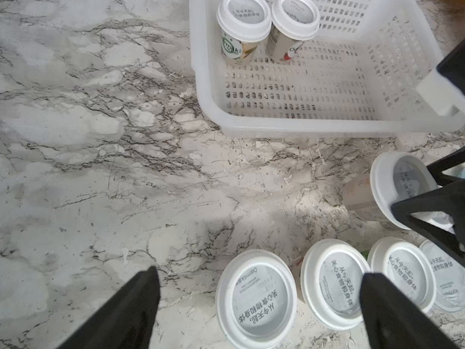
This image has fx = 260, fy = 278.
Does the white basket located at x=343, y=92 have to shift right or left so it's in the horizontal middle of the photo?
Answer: left
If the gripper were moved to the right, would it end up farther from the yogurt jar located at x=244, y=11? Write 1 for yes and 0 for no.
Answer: 1
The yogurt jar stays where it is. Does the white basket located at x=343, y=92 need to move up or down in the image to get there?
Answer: up
